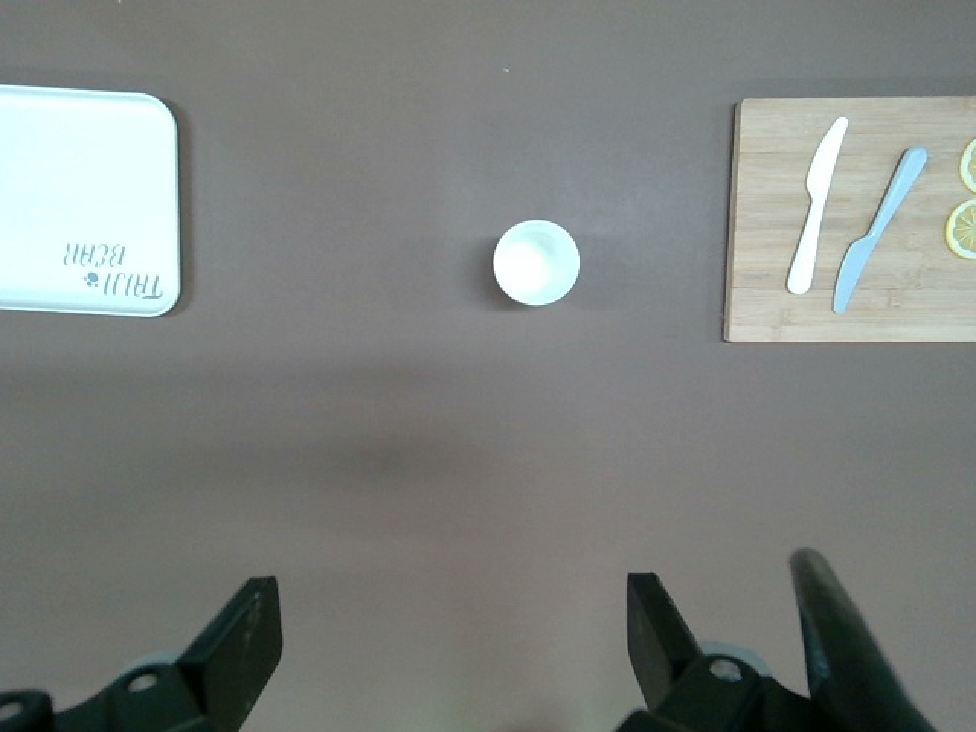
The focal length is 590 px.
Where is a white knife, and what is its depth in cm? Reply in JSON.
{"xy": [825, 159], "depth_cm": 57.5}
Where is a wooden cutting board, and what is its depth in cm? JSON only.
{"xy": [917, 288], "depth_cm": 59.3}
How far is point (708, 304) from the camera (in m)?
0.612
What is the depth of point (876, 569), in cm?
65.1
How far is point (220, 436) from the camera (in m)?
0.637
